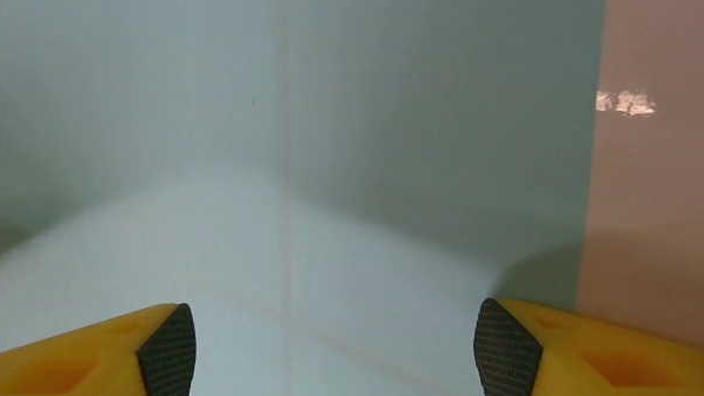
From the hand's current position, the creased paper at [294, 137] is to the left.
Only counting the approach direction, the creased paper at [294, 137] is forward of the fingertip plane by 3.9 cm.
